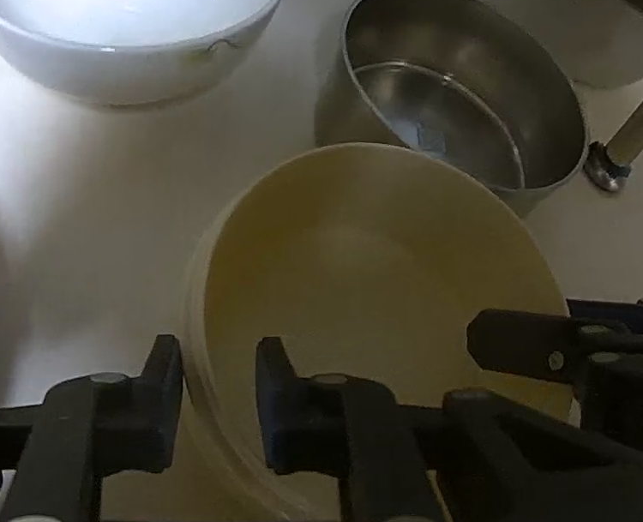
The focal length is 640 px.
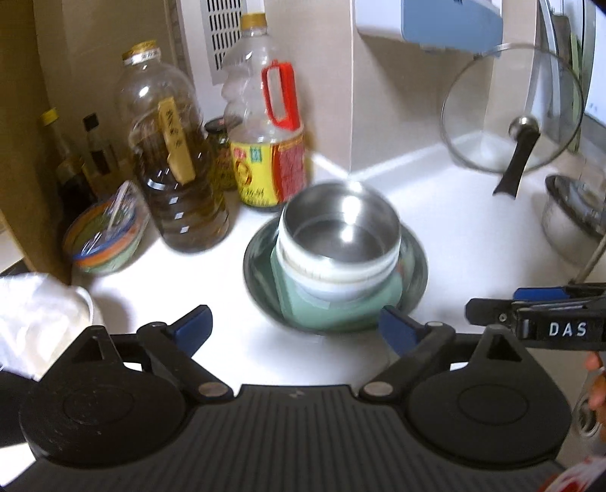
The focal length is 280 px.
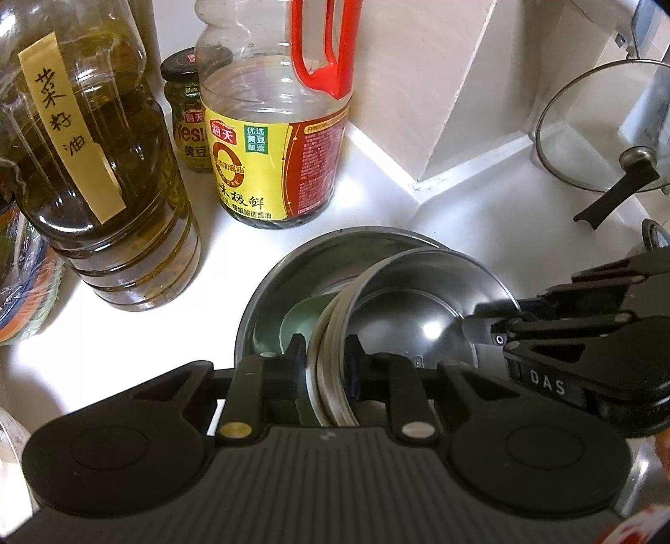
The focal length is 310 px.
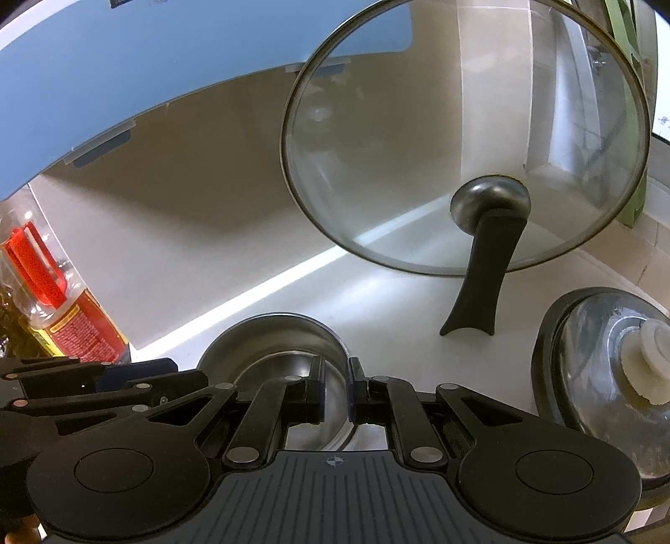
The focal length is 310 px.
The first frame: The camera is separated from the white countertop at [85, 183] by 226mm.
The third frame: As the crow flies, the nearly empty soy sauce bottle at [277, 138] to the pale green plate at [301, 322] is 128mm.
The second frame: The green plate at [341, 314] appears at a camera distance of 295mm.
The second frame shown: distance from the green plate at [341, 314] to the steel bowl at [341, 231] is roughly 90mm
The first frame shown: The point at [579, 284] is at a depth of 275mm.
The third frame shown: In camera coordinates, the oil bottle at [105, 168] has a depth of 115mm.
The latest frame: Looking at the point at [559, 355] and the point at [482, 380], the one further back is the point at [482, 380].
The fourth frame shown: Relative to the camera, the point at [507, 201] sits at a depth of 190mm.
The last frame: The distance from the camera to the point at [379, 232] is 372mm.
